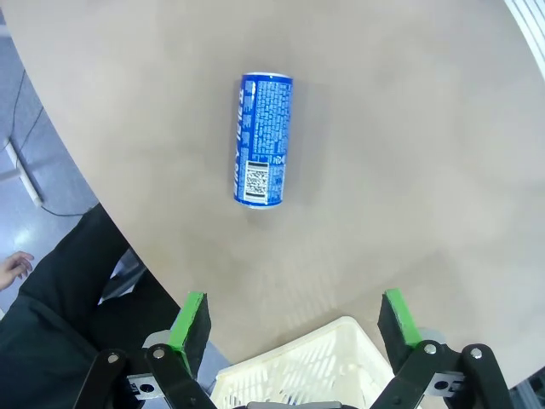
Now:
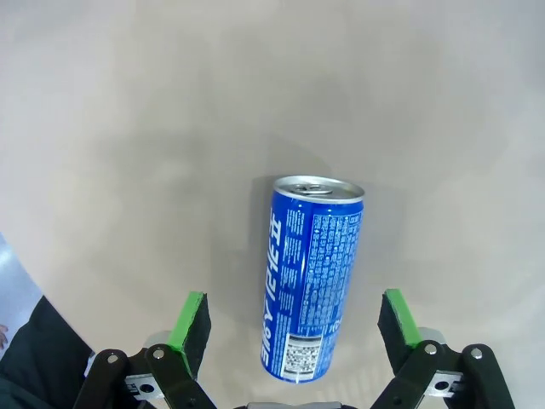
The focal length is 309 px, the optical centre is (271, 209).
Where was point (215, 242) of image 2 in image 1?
[210, 120]
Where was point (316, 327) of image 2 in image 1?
[263, 155]
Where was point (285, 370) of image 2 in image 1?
[246, 192]
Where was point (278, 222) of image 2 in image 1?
[242, 90]
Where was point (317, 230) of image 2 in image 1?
[260, 89]
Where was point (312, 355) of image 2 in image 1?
[263, 178]
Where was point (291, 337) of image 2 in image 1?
[249, 163]
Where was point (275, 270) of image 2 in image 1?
[240, 120]
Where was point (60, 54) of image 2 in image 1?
[121, 14]
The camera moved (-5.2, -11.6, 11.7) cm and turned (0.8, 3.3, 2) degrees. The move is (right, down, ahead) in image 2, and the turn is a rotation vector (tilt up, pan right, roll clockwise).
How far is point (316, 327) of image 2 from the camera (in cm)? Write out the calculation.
In image 1: (263, 155)
Lens distortion: too large to triangulate
Depth ≈ 17.1 cm
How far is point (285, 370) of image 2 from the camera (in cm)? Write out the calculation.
In image 1: (246, 192)
Lens distortion: too large to triangulate
Depth ≈ 18.3 cm
